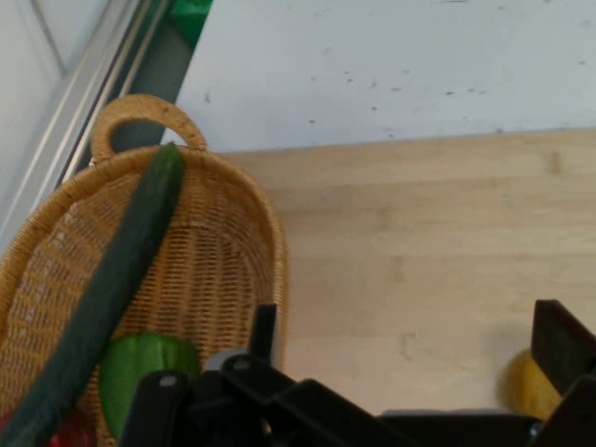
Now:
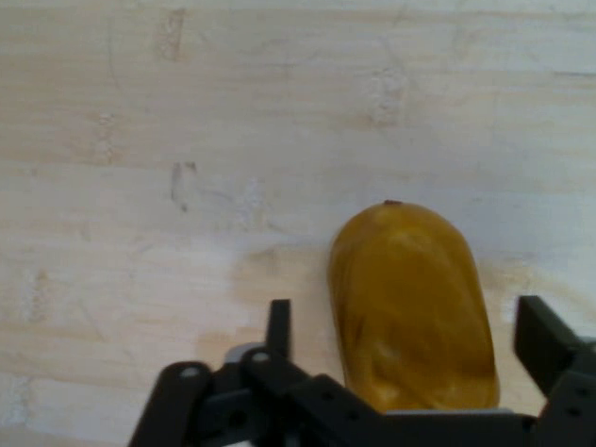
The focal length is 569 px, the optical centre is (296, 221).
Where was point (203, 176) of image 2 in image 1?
[434, 342]
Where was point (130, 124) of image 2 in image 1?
[389, 315]
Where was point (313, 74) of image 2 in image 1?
[492, 286]
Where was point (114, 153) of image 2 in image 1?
[381, 331]
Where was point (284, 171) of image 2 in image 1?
[482, 338]
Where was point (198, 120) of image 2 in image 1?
[428, 312]
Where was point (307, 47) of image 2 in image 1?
[487, 272]
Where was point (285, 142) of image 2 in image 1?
[481, 323]
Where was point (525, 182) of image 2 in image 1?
out of view
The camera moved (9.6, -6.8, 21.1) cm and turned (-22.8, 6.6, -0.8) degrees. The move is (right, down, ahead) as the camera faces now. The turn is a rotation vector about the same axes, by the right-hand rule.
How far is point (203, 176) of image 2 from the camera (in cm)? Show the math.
Same point in image 1: (434, 342)
Lens distortion: small
Without the rotation = (434, 342) rotated by (22.8, -6.6, 0.8) degrees = (365, 114)
Disparity in x = 365 − 203 = 162 px
Pixels from centre = 365 − 296 = 69 px
Depth = (focal length × move right − pixels from centre × move ahead) / disparity = (569 × 9.6 − 69 × 21.1) / 162 = (5462.4 − 1455.9) / 162 = 4006.5 / 162 = 24.7 cm
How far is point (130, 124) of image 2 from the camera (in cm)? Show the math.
Same point in image 1: (389, 315)
Lens distortion: small
Without the rotation = (389, 315) rotated by (22.8, -6.6, 0.8) degrees = (323, 86)
Disparity in x = 323 − 130 = 193 px
Pixels from centre = 323 − 296 = 27 px
Depth = (focal length × move right − pixels from centre × move ahead) / disparity = (569 × 9.6 − 27 × 21.1) / 193 = (5462.4 − 569.7) / 193 = 4892.7 / 193 = 25.4 cm
